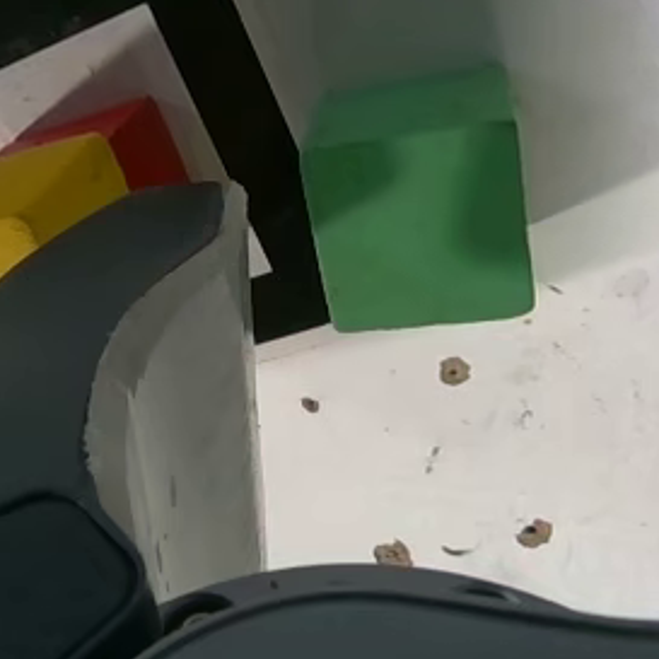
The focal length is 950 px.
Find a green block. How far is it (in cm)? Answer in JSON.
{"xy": [411, 162], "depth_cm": 17.0}
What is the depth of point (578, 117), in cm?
20.0
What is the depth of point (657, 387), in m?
0.225
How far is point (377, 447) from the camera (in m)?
0.250
